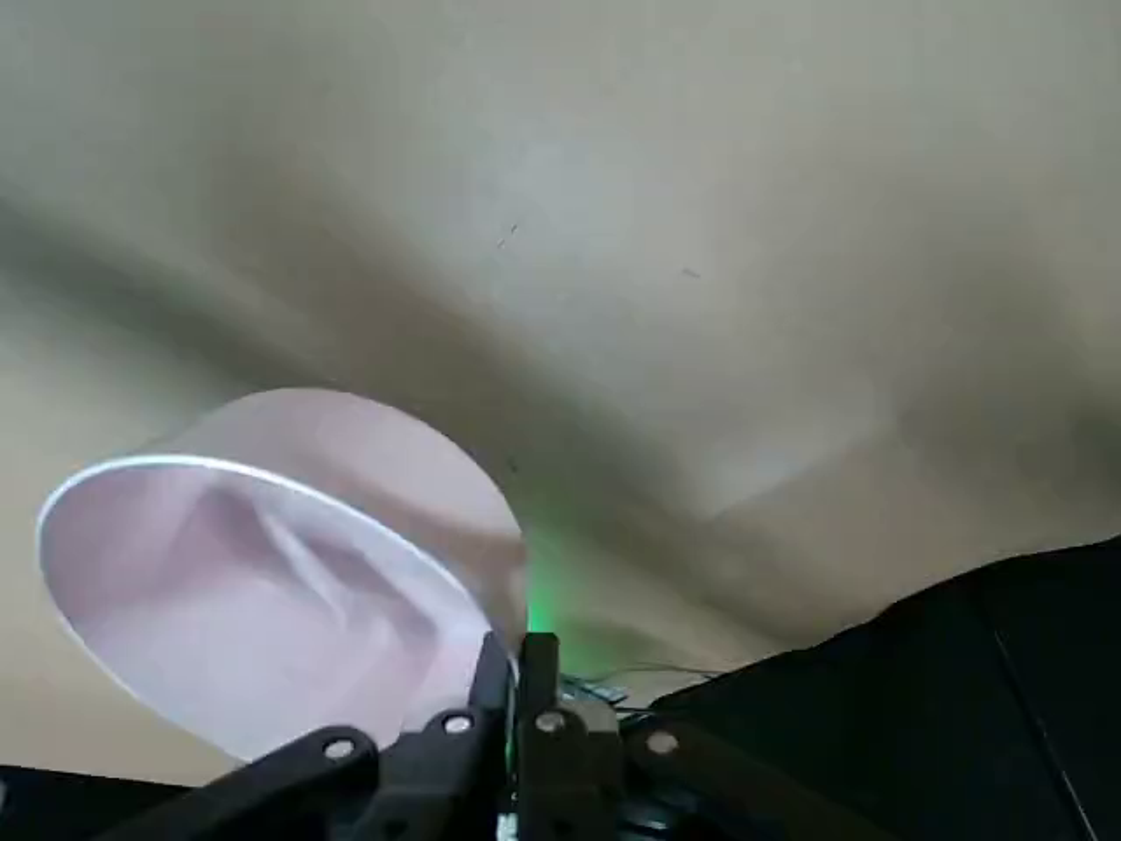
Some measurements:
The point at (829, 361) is 0 cm above the work surface.
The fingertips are 26 cm off the work surface.
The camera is 32 cm above the work surface.
